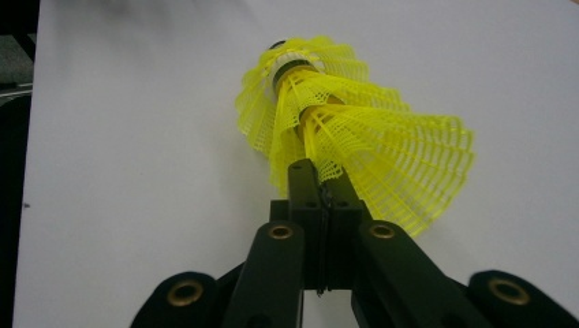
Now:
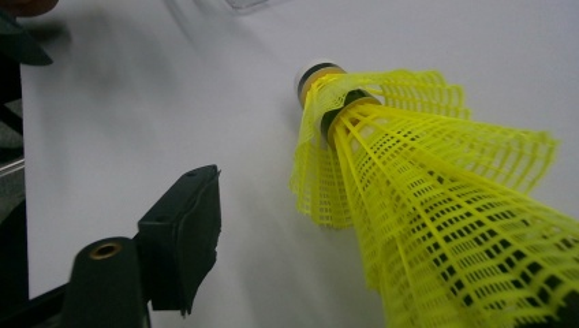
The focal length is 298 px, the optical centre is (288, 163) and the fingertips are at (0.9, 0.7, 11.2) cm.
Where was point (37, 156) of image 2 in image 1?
[48, 51]
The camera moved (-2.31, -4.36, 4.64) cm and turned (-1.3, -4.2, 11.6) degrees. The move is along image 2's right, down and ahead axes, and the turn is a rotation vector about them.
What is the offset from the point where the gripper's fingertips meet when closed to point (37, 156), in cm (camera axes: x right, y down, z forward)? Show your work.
Same point in image 1: (48, 51)
Lens distortion: small
Corrected for the turn = (48, 51) rotated by (1.3, 4.2, -11.6) degrees = (64, 96)
Disparity in y = 96 − 156 = -60 px
Pixels from centre = 96 − 163 = -67 px
Depth = (focal length × move down − pixels from centre × move ahead) ÷ disparity = (298 × (-4.36) − (-67) × 4.64) ÷ (-60) = (-1299.28 − (-310.88)) ÷ (-60) = -988.4 ÷ (-60) = 16.5 cm
Right of the camera ≈ -14.1 cm
Down from the camera ≈ -0.4 cm
Offset = (right, down, depth) − fingertips = (-14.1, -0.4, 16.5) − (0.9, 0.7, 11.2) = (-15.0, -1.1, 5.3) cm
Would closing now pinch that exact spot? no
